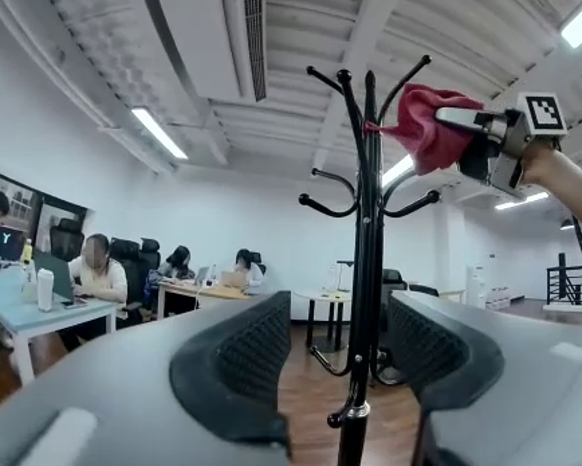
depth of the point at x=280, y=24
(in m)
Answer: 1.126 meters
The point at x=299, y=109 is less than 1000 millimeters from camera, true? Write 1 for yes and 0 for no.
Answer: 0
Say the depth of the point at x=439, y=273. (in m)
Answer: 3.466 meters
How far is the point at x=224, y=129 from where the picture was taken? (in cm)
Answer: 293.9 centimeters
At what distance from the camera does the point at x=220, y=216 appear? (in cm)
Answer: 352.2 centimeters
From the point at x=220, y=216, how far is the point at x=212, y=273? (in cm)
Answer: 121.7 centimeters
